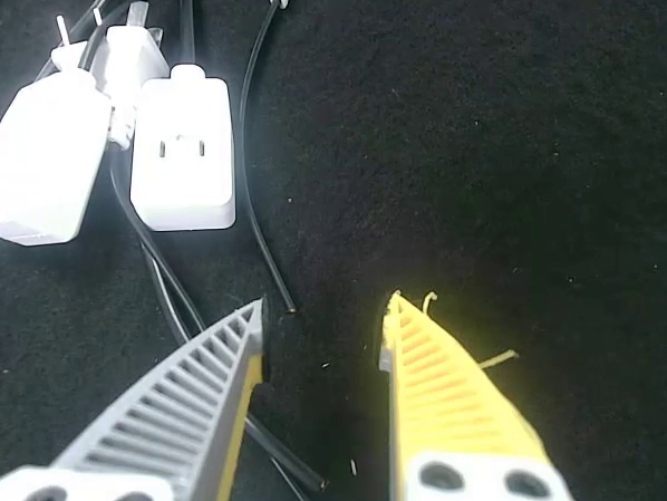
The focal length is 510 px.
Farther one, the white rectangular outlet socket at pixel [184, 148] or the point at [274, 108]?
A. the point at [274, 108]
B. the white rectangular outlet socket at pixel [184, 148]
A
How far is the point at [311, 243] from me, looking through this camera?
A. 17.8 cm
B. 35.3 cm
A
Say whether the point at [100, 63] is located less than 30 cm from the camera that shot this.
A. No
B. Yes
B
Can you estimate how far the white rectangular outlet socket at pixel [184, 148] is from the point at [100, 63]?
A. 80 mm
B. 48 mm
B
